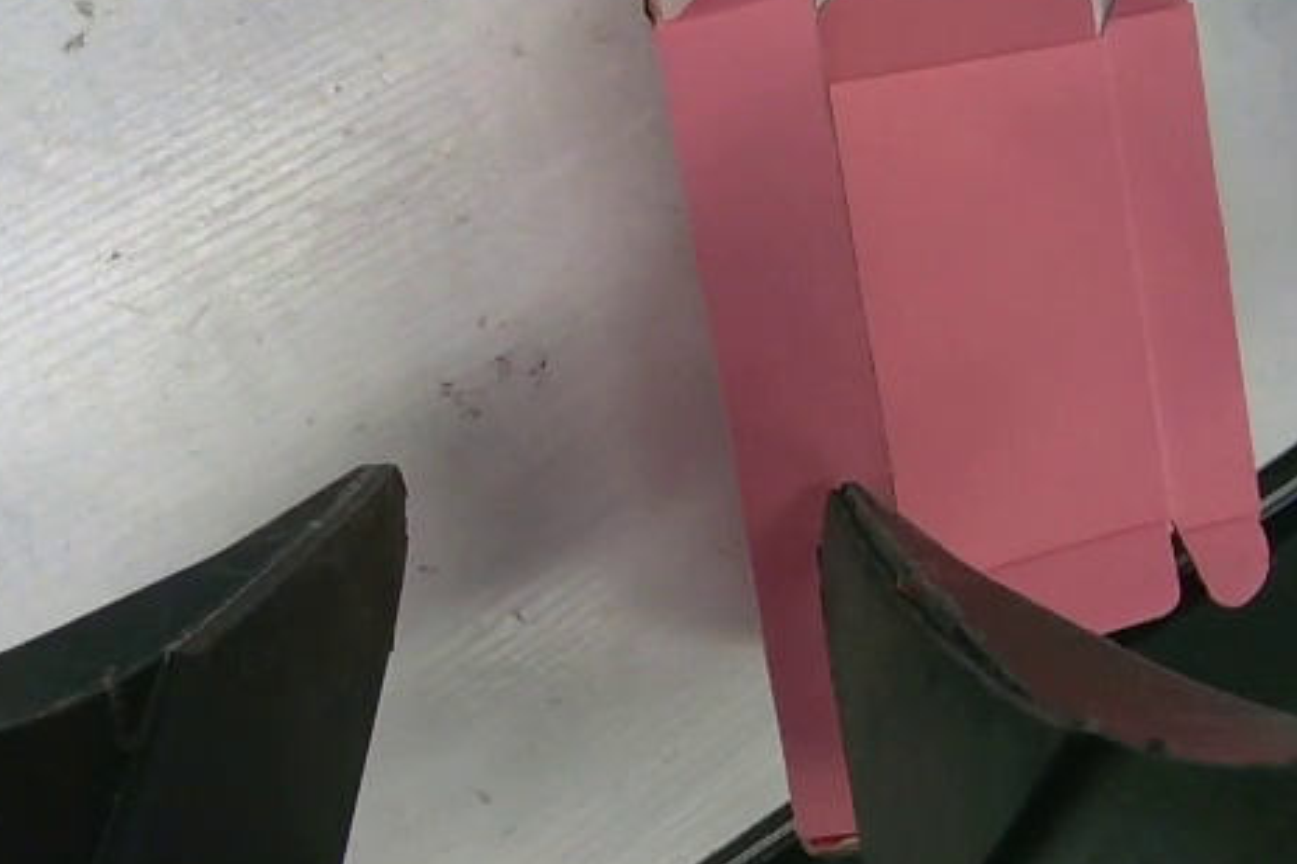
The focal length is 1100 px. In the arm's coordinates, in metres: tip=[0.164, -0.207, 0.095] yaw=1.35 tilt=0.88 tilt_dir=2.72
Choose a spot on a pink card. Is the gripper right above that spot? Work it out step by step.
Pink card: at (951, 185)
Where the gripper would land: (531, 442)
Error right in the picture ~ 0.094 m
Error up in the picture ~ 0.057 m
Picture right, in the arm's axes = (cos(yaw), sin(yaw)) = (cos(1.35), sin(1.35)) = (0.219, 0.976)
Picture up, in the arm's axes = (-sin(yaw), cos(yaw)) = (-0.976, 0.219)
Move = error right * picture right + error up * picture up = 0.094 * (0.219, 0.976) + 0.057 * (-0.976, 0.219) = (-0.035, 0.104) m
Target = tip + move = (0.164, -0.207) + (-0.035, 0.104) = (0.129, -0.103) m
Distance to move = sqrt((-0.035)**2 + 0.104**2) = 0.110 m
Lined up (within 0.02 m)? 0.110 >= 0.02, so no
